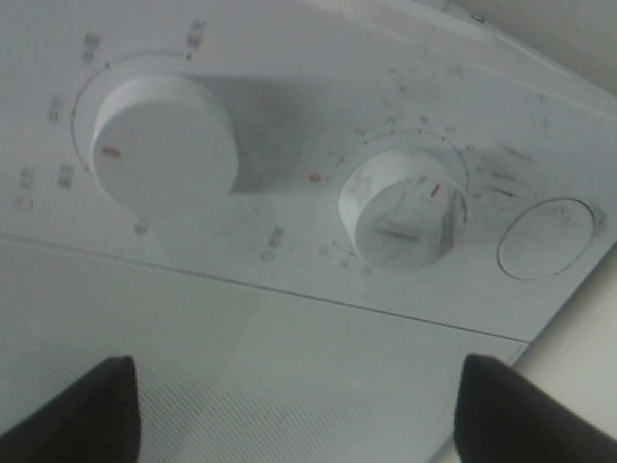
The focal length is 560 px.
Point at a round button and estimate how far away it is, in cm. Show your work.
Pixel: (165, 159)
Edges: (92, 165), (231, 126)
Size in the image = sqrt((231 - 92)^2 + (165 - 126)^2) = 144 px
Physical size ≈ 3.6 cm
Depth = focal length * physical size / size in the image = 560 * 3.6 / 144 = 14.0 cm
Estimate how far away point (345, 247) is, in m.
0.19
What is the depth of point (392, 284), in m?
0.21
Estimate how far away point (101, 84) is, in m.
0.15
